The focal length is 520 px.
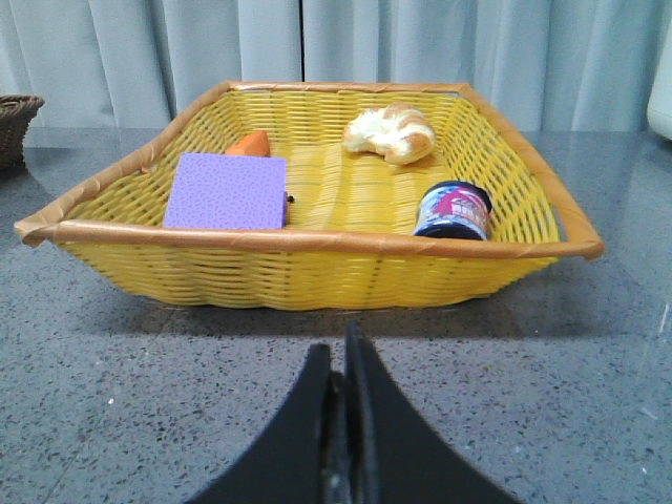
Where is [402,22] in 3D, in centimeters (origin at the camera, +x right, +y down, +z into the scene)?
(9.1, -28.3, 67.8)

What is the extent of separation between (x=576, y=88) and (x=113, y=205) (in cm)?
63.4

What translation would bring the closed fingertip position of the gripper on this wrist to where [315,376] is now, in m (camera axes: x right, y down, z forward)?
(-0.006, -0.007, -0.021)

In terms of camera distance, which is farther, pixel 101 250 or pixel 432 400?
pixel 101 250

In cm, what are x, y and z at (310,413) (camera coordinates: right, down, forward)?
(-0.4, 2.8, 8.3)

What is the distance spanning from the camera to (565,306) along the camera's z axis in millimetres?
307

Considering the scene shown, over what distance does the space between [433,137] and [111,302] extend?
332 millimetres

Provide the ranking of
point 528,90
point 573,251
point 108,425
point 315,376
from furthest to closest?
point 528,90 > point 573,251 > point 108,425 > point 315,376

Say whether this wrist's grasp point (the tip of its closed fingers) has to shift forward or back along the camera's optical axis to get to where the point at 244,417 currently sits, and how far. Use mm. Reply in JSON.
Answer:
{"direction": "forward", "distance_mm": 112}

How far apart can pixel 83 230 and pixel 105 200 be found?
8.3 cm

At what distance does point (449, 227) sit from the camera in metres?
0.288

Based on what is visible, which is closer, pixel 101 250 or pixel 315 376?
pixel 315 376

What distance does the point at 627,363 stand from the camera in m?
0.258

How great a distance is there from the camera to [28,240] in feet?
0.828

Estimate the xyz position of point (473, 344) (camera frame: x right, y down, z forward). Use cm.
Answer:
(7.4, 5.5, 27.3)

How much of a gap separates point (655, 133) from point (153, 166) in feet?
2.119

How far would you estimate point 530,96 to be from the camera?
0.712 metres

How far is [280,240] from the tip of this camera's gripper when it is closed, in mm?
136

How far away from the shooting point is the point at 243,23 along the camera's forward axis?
2.300 feet

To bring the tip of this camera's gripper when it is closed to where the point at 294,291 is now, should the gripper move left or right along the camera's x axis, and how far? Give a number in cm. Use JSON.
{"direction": "left", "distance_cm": 2.3}

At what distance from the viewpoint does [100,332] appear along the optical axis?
0.290 m

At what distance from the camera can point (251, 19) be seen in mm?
698

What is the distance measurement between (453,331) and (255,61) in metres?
0.556

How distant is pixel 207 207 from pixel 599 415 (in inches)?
8.24

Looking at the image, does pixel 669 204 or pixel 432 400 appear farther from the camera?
pixel 669 204

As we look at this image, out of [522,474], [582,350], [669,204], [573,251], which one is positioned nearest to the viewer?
[522,474]

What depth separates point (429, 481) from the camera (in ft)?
0.211
